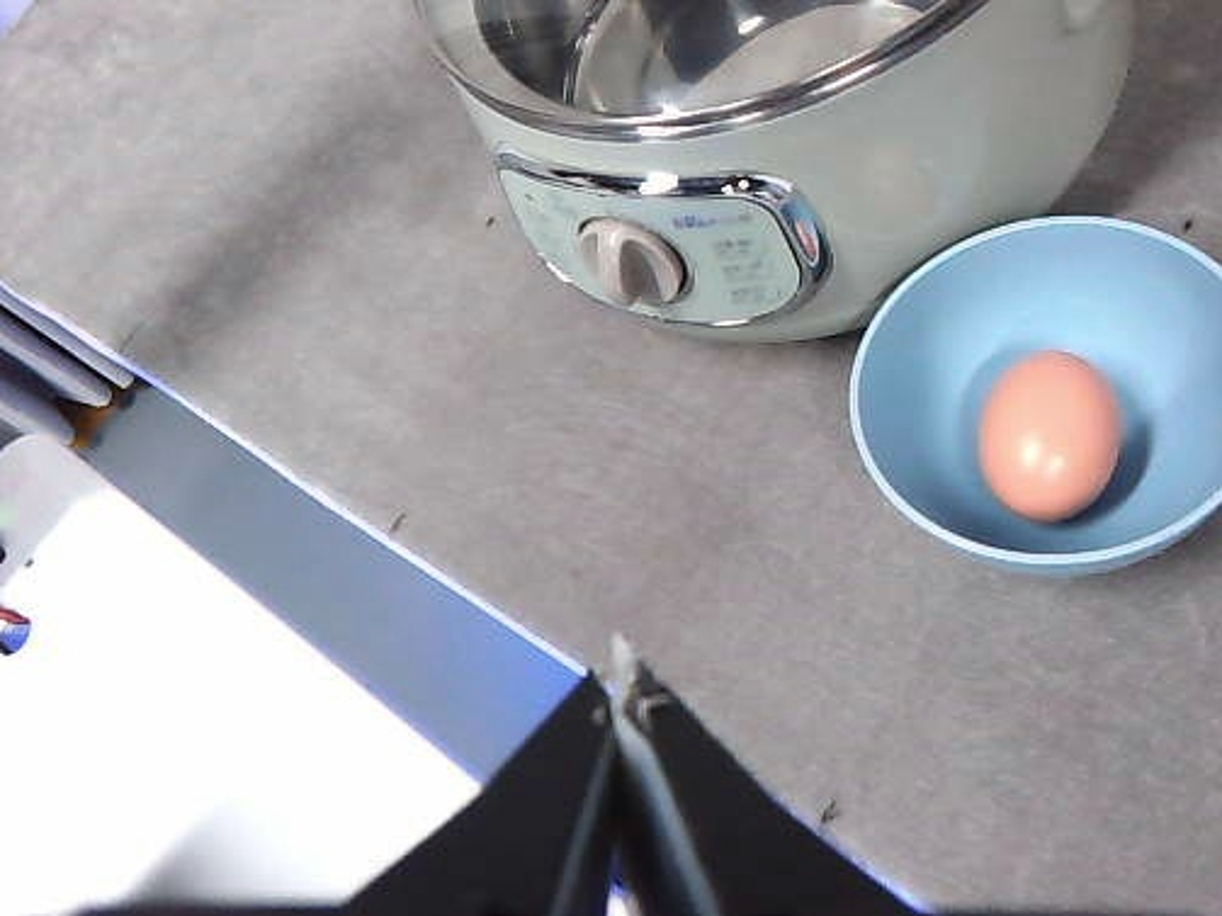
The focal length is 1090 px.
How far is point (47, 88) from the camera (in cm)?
71.6
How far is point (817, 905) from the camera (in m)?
0.08
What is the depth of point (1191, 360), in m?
0.35
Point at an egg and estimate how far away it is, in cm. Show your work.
Position in the image: (1045, 433)
Edge pixels: (1049, 351), (1049, 521)
Span in the image = 521 − 351 = 170 px
Physical span ≈ 5.6 cm
Depth = focal length × physical span ÷ span in the image = 1090 × 5.6 ÷ 170 = 35.9 cm
